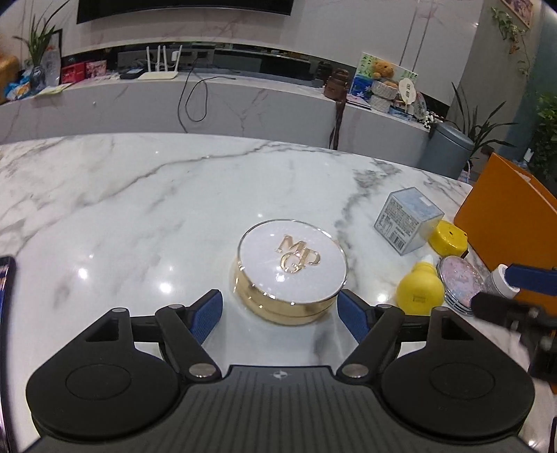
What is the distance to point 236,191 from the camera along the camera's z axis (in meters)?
0.261

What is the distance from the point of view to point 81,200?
20.7cm

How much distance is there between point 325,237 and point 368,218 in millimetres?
105

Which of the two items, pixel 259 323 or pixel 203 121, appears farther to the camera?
pixel 203 121

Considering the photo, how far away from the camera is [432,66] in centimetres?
117.2

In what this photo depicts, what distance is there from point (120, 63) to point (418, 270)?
1739 millimetres

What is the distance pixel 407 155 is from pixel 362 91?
45.9 cm

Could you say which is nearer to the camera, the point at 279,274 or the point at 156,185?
the point at 279,274

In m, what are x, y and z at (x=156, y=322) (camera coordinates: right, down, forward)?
(-0.048, 0.034, 0.089)

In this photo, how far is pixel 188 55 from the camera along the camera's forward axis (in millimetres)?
1099

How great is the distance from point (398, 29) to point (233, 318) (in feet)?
5.467

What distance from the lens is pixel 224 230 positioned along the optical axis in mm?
217

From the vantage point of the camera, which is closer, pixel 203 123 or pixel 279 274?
pixel 279 274

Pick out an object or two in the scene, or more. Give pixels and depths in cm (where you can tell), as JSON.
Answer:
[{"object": "round gold-and-white compact", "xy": [291, 268], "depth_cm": 16.3}, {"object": "dark phone", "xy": [5, 313]}]

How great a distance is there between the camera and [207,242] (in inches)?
8.00

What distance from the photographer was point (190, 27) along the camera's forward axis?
3.337 ft

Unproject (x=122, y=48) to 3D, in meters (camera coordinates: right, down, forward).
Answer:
(-0.939, -1.100, 1.034)

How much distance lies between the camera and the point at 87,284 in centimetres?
14.8
